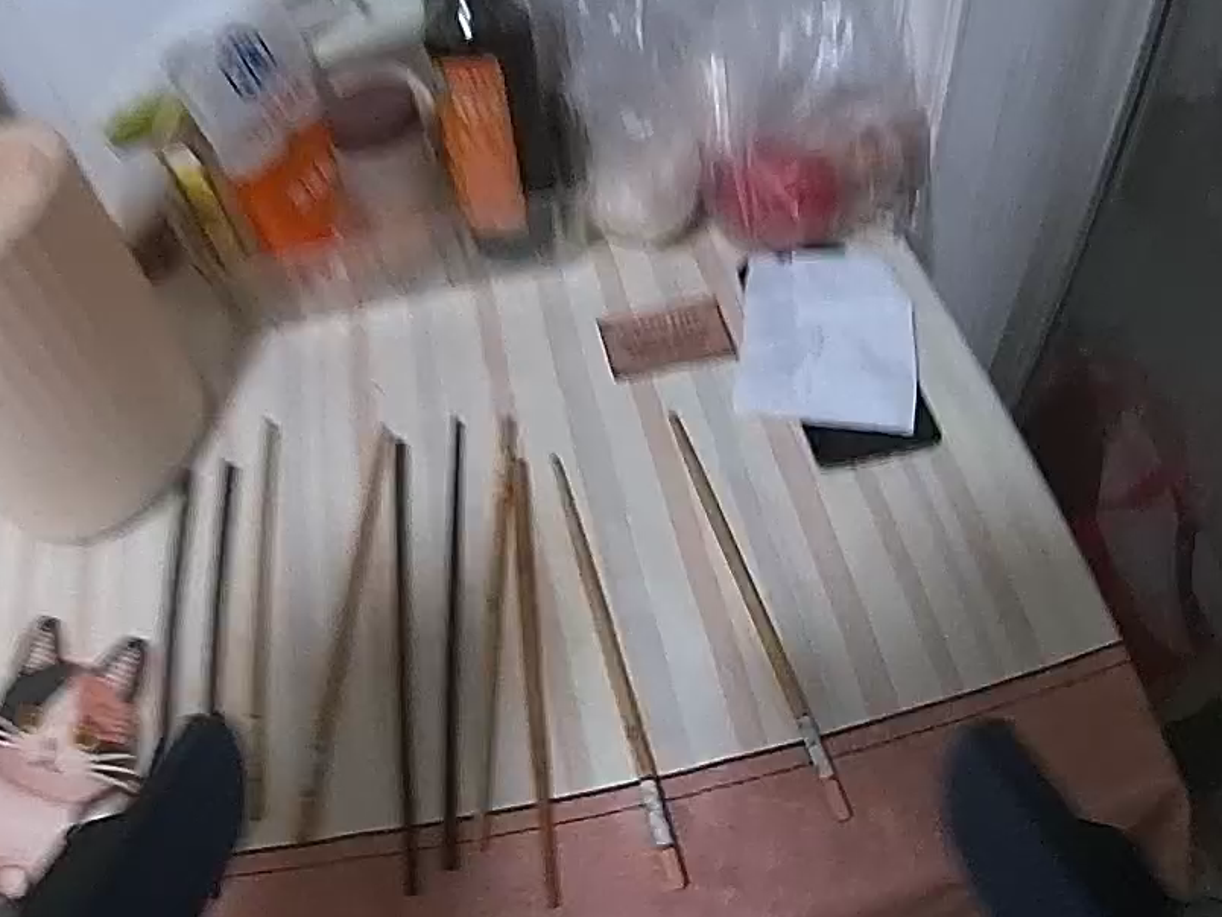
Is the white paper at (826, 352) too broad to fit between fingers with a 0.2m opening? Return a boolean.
false
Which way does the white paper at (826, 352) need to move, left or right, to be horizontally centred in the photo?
left
